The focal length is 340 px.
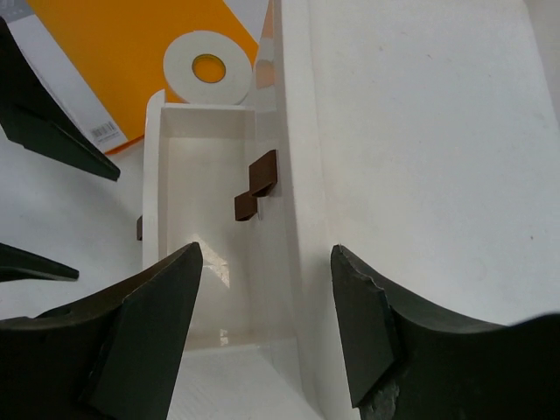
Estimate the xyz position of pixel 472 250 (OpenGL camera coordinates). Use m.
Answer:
(0.106, -0.020, -0.187)

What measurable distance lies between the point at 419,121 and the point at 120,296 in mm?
181

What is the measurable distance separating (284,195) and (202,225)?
0.238m

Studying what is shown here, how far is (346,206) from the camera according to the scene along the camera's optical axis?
17.7 centimetres

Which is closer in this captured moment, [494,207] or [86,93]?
[494,207]

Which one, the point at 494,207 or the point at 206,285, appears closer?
the point at 494,207

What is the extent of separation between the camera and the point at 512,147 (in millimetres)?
209

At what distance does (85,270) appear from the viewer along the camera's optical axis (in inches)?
14.15

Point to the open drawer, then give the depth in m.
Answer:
[201, 227], 0.395 m

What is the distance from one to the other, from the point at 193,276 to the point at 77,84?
376 millimetres

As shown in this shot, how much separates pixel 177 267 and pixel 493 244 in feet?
0.563

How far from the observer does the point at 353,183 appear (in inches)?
7.12

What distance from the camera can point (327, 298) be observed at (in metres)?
0.156

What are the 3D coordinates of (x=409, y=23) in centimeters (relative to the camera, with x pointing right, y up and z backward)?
(8.1, 12.0, -21.3)

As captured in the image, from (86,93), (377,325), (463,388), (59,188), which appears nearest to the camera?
(463,388)

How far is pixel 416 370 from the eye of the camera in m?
0.060

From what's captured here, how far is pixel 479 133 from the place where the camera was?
20.6cm

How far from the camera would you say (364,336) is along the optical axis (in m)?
0.096
